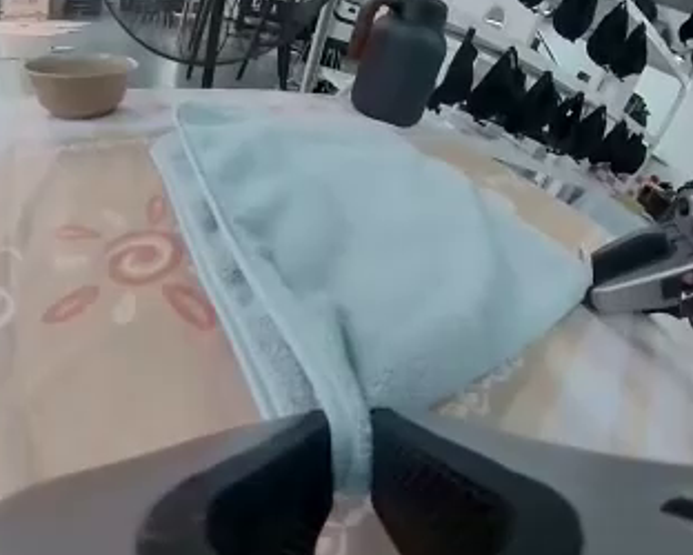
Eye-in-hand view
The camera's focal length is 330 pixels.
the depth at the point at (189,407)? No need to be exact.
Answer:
From where the picture was taken, the point at (189,407) is about 5 inches away.
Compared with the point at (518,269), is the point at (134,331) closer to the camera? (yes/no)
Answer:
Yes
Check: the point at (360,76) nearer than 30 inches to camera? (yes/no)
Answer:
Yes
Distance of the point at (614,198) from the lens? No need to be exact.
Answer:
The photo places the point at (614,198) at a depth of 54 inches.
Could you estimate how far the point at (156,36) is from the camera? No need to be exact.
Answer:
The point at (156,36) sits 31 inches from the camera.
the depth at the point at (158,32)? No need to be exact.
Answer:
From the look of it, the point at (158,32) is 31 inches from the camera.
